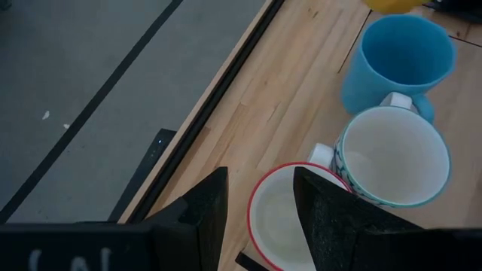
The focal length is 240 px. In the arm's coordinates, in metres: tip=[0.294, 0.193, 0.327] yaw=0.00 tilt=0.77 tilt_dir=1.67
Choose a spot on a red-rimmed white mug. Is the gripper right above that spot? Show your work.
Red-rimmed white mug: at (276, 234)
Going straight down, the gripper lands at: (268, 208)
Offset right in the image ~ 0.005 m
Offset up in the image ~ -0.019 m
Image right, in the arm's axes = (cos(yaw), sin(yaw)) = (cos(0.00), sin(0.00)) = (1.000, 0.000)
Image up, in the arm's axes = (-sin(yaw), cos(yaw)) = (0.000, 1.000)
Move = offset right * image right + offset up * image up = 0.005 * (1.000, 0.000) + (-0.019) * (0.000, 1.000) = (0.005, -0.019) m
Target = tip + move = (0.294, 0.193) + (0.005, -0.019) = (0.299, 0.174) m
Distance to move = sqrt(0.005**2 + (-0.019)**2) = 0.01965 m
Lined up (within 0.02 m)? 0.01965 < 0.02, so yes
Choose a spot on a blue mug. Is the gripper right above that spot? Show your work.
Blue mug: at (405, 53)
Going straight down, the gripper lands at: (268, 208)
Offset right in the image ~ 0.161 m
Offset up in the image ~ 0.169 m
Image right, in the arm's axes = (cos(yaw), sin(yaw)) = (cos(0.00), sin(0.00)) = (1.000, 0.000)
Image up, in the arm's axes = (-sin(yaw), cos(yaw)) = (0.000, 1.000)
Move = offset right * image right + offset up * image up = 0.161 * (1.000, 0.000) + 0.169 * (0.000, 1.000) = (0.161, 0.169) m
Target = tip + move = (0.294, 0.193) + (0.161, 0.169) = (0.455, 0.362) m
Distance to move = sqrt(0.161**2 + 0.169**2) = 0.233 m
Lined up (within 0.02 m)? 0.233 >= 0.02, so no
